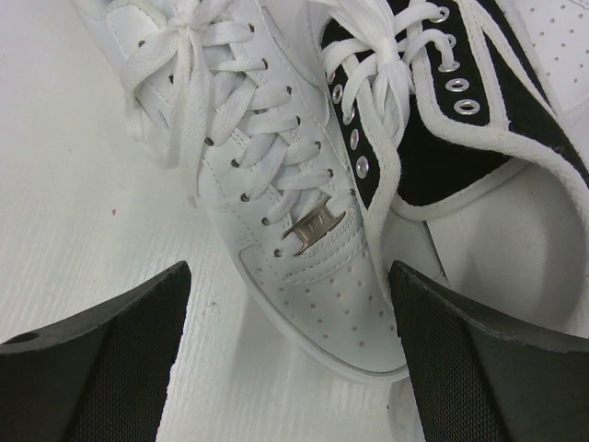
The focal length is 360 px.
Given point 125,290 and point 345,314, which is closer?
point 345,314

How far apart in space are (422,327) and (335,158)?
3.14 inches

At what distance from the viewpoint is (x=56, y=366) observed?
0.215 ft

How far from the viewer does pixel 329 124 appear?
16.5 centimetres

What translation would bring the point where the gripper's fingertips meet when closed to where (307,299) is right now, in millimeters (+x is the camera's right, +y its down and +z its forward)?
(8, 12, 3)

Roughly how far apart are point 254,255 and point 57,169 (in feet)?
0.508

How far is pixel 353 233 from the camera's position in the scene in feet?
0.498

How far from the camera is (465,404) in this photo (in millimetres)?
84

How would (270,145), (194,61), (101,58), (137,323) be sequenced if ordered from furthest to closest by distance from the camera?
(101,58), (270,145), (194,61), (137,323)

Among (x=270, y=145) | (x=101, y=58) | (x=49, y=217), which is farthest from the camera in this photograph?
(x=101, y=58)

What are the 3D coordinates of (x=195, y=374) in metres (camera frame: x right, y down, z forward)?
(-0.054, 0.085, 0.199)

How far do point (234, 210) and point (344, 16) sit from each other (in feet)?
0.343

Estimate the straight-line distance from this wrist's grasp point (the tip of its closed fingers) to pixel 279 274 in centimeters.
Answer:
0.4

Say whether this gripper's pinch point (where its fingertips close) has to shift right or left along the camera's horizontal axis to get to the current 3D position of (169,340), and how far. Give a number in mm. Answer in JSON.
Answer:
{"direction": "left", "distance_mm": 41}

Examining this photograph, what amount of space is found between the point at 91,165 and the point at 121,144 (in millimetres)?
23

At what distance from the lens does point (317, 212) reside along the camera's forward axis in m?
0.148

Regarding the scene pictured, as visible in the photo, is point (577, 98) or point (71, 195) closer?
point (577, 98)

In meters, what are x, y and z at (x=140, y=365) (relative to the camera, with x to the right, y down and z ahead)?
(-0.043, 0.040, 0.101)

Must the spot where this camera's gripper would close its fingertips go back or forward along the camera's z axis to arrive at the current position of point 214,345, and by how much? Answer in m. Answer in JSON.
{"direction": "forward", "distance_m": 0.053}

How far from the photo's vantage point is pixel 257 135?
13.9 cm

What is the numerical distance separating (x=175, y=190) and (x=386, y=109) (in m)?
0.134

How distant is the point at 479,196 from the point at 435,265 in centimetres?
3.7

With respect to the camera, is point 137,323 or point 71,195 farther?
point 71,195

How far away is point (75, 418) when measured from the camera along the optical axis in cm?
7.1

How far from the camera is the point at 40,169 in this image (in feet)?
0.728

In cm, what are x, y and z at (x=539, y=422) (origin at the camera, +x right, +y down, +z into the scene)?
(4.3, 3.5, 6.2)

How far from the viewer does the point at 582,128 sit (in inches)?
9.29
